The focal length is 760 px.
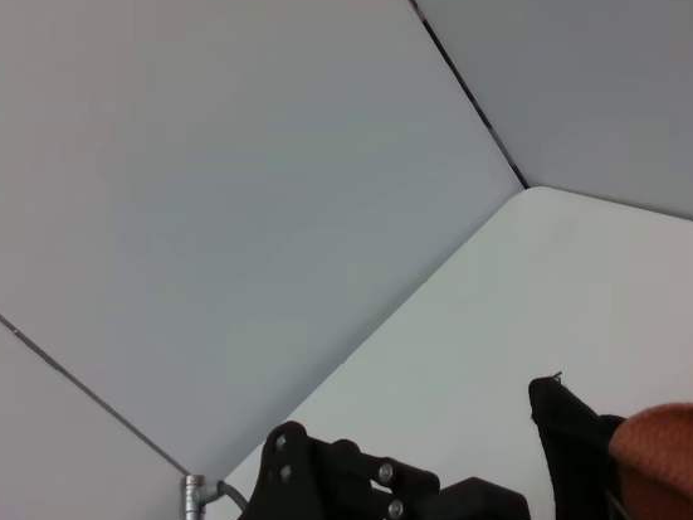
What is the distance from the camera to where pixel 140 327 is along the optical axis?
62.3cm

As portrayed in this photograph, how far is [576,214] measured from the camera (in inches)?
25.80

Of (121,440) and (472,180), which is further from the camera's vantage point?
(472,180)

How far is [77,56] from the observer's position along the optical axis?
0.56 meters

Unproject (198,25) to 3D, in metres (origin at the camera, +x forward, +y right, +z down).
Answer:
(0.588, -0.113, -0.179)

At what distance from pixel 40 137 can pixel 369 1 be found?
0.935 ft

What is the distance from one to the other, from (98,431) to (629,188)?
18.58 inches

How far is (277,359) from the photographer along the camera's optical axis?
2.242 feet

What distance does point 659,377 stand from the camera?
1.537ft

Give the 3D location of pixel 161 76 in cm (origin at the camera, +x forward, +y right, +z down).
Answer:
(58.4, -14.0, -14.0)

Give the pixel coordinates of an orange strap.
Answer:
(681, 458)

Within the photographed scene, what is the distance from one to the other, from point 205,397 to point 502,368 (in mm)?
262

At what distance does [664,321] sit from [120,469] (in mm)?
445

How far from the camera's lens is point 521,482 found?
1.537ft

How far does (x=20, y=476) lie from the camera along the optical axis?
24.18 inches

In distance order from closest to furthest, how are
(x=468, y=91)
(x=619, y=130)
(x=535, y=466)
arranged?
(x=535, y=466) → (x=619, y=130) → (x=468, y=91)

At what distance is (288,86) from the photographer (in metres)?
0.63

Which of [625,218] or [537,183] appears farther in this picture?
[537,183]
